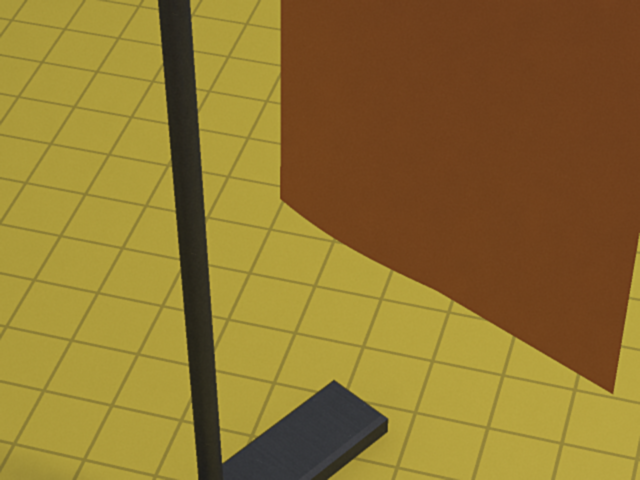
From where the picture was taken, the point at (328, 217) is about 18.0 in away.
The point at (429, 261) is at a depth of 17.3 in.
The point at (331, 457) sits 26.0 in from the camera.
